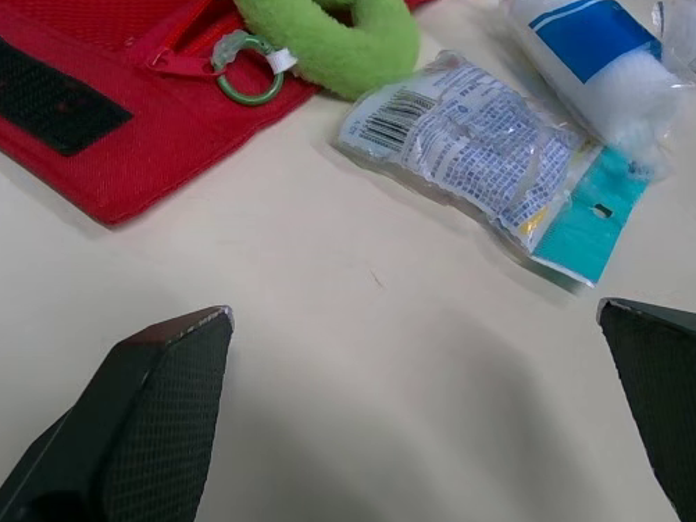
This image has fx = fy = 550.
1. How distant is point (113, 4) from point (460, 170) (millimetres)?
123 mm
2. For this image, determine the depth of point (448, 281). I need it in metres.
0.146 m
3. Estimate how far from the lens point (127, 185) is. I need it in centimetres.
13.9 cm
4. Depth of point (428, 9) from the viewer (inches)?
8.8 in
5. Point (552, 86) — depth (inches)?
7.6 in
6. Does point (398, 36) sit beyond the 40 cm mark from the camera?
No
